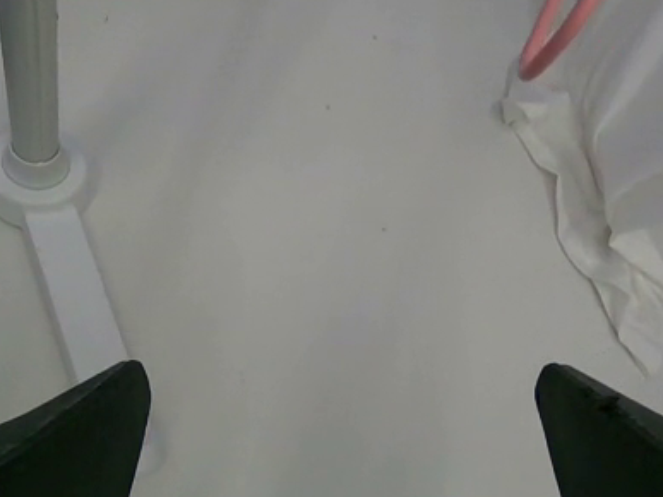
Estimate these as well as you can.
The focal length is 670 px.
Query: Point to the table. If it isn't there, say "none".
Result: 341,376
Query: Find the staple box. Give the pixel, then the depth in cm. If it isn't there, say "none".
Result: none
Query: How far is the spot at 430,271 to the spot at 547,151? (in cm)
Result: 16.8 centimetres
